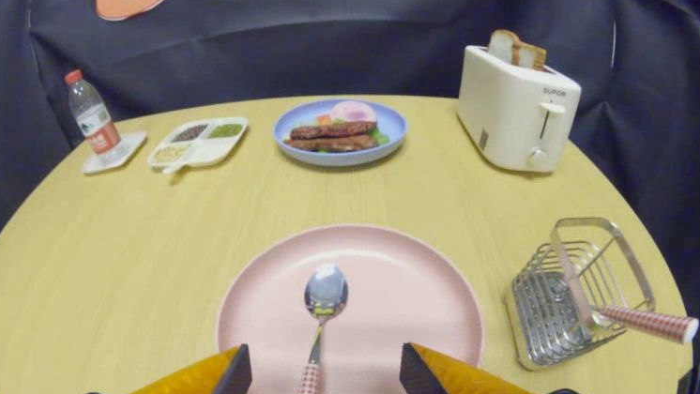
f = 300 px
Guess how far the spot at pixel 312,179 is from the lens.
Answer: approximately 37.9 centimetres
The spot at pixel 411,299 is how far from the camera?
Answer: approximately 22.7 centimetres
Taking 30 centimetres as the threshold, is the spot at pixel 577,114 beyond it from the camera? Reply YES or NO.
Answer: YES
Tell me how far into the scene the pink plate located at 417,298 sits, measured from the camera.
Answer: approximately 22.8 centimetres
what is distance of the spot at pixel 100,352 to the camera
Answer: approximately 16.6 centimetres
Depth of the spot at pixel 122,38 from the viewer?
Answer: approximately 52.0 centimetres
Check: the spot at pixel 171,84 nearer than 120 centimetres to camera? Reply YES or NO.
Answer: YES
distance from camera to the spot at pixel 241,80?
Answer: approximately 66.6 centimetres
